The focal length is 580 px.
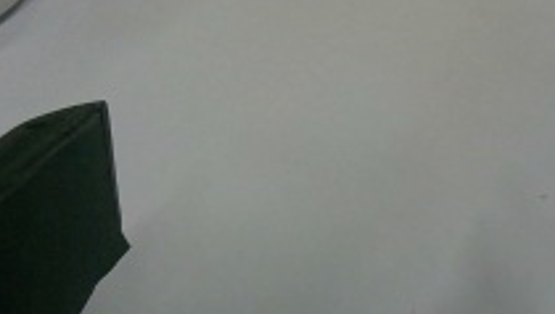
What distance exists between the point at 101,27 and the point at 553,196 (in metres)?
0.182

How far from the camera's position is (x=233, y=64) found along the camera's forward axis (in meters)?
0.222

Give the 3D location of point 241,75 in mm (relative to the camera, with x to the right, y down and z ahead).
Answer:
(-13, -31, 218)

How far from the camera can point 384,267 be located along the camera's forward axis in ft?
0.545

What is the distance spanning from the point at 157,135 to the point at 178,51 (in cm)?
4.4

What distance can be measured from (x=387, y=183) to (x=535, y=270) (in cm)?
5.1

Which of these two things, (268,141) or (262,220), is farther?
(268,141)

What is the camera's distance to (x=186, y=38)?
0.232 metres

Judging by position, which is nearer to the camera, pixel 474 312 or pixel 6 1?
pixel 474 312

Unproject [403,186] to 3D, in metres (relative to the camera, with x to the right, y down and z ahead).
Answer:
(0.041, 0.009, 0.184)

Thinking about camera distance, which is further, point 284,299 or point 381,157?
point 381,157

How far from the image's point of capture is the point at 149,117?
205 millimetres

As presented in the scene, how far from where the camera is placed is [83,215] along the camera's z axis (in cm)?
8.5

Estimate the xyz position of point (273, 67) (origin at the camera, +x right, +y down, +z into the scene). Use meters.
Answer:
(-0.001, -0.035, 0.221)

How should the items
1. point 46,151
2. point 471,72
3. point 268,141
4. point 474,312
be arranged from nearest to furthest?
point 46,151
point 474,312
point 268,141
point 471,72

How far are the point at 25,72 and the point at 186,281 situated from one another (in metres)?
0.108

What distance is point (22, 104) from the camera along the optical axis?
0.686 ft

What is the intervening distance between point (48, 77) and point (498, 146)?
163 millimetres

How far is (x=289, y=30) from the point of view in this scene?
9.26 inches

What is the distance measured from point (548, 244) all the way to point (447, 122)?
0.055 m

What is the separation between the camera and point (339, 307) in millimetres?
159

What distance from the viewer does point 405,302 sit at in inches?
6.26

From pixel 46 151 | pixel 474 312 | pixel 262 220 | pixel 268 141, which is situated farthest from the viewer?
pixel 268 141
